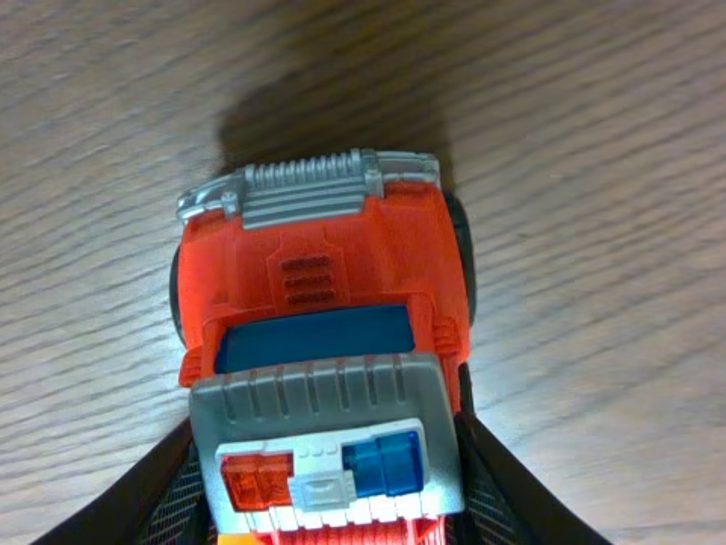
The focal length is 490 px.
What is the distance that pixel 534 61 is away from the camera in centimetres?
11.4

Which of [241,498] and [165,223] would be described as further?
[165,223]

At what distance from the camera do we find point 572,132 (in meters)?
0.12

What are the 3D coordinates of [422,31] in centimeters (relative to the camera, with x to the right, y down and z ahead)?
(1.3, -5.4, 11.0)

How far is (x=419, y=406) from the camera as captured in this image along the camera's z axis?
0.07 metres

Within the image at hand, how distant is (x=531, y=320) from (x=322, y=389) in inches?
3.49

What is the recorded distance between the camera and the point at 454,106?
0.12 metres

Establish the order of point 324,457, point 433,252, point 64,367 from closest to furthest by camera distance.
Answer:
1. point 324,457
2. point 433,252
3. point 64,367

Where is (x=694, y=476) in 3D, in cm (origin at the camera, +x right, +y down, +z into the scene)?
(10.9, 6.7, 16.9)

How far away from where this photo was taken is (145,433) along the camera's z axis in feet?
0.52

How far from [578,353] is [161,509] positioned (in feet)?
0.41

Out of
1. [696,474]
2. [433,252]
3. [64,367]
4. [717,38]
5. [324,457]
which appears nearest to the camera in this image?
[324,457]

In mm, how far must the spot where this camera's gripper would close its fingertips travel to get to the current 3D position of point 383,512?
24

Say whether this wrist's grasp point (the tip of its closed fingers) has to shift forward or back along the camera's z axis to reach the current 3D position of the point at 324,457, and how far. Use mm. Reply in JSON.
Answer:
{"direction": "back", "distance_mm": 23}

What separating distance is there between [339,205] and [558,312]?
0.08 meters

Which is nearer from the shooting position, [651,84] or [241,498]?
[241,498]

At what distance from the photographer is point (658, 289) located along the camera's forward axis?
14.0cm

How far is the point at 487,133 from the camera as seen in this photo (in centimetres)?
12.1

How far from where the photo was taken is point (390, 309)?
0.277 ft

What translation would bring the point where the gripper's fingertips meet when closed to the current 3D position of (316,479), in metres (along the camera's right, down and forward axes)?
(0.000, -0.004, -0.023)

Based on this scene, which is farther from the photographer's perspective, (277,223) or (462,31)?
(462,31)

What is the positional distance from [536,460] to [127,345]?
0.445 feet

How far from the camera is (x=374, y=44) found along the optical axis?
4.38 inches

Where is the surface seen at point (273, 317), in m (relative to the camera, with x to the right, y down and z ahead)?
(-0.016, 0.008, 0.086)

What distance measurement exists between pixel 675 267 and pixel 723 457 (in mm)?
75

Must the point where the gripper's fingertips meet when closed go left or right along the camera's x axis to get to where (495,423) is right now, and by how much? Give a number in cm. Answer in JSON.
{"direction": "right", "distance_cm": 4.9}

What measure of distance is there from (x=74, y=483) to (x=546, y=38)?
20.0 cm
